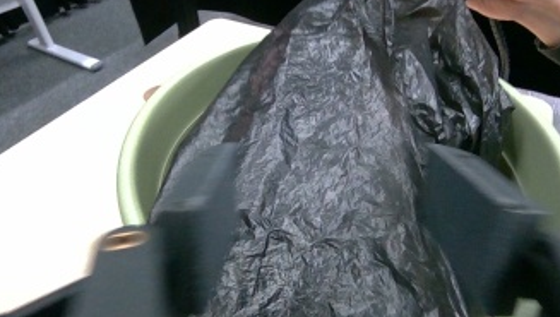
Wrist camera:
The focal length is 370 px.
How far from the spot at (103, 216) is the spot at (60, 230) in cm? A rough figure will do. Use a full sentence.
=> From the spot at (60, 230) to the spot at (103, 216) it is 4 centimetres.
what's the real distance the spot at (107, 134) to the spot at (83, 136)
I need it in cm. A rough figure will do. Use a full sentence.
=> distance from the spot at (107, 134) to the spot at (83, 136) is roughly 3 centimetres
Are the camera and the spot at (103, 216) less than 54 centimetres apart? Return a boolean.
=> true
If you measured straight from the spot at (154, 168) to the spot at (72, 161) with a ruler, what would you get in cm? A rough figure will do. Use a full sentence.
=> The distance from the spot at (154, 168) to the spot at (72, 161) is 31 centimetres.
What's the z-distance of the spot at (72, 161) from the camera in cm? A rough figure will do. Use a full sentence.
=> The scene depth at the spot at (72, 161) is 45 centimetres.
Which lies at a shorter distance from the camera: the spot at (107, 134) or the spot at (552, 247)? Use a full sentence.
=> Between the spot at (107, 134) and the spot at (552, 247), the one more in the foreground is the spot at (552, 247).
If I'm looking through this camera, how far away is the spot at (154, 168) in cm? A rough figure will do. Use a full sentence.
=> The spot at (154, 168) has a depth from the camera of 20 centimetres.
